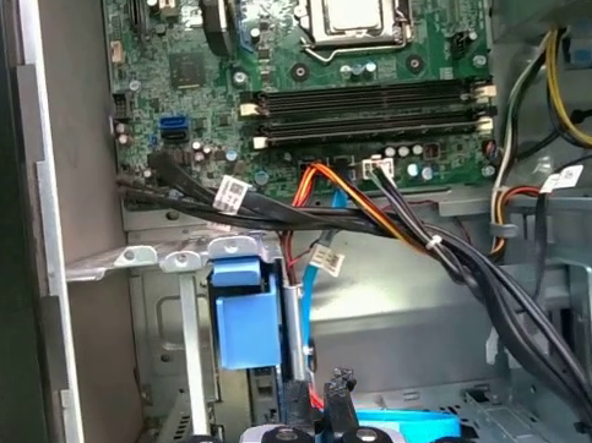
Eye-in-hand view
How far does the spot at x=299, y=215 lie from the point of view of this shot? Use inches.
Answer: 9.7 in.
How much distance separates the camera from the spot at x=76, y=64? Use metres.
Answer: 0.247 m.
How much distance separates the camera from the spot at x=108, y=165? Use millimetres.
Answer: 287 mm.
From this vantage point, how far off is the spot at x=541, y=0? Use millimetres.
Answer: 271 mm.
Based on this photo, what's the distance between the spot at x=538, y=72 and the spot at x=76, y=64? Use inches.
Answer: 11.3 in.
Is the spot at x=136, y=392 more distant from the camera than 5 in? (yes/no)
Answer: Yes.
